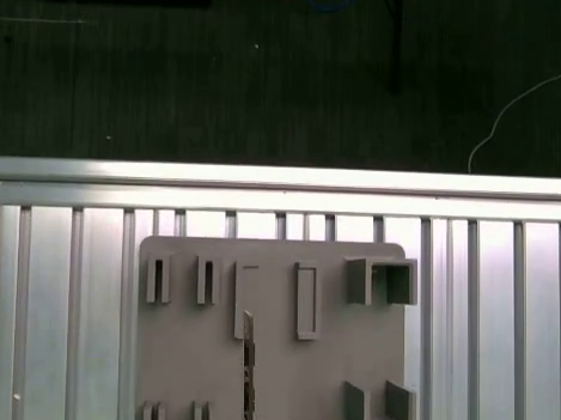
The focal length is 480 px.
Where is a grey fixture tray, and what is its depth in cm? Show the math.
Location: (324, 300)
Opposite edges: (137, 367), (402, 372)
Apparent size = sqrt((402 - 137)^2 + (372 - 367)^2) = 265 px
Actual size: about 20.4 cm
Distance = focal length * actual size / apparent size = 480 * 20.4 / 265 = 37.0 cm
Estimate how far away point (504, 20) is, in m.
1.271
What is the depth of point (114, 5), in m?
1.179
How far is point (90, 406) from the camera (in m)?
0.359
